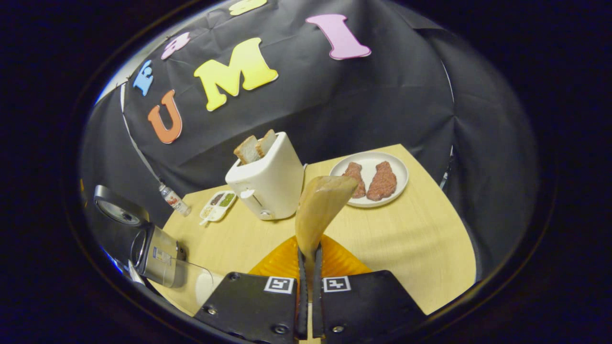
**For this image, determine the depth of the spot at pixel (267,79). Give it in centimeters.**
46.8 cm

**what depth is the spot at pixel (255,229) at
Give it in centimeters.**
35.8 cm

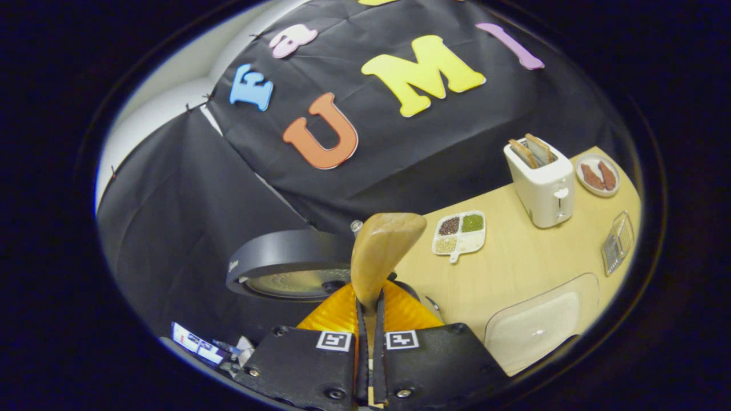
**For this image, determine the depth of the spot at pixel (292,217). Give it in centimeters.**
81.5 cm

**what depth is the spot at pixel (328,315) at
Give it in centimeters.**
8.7 cm

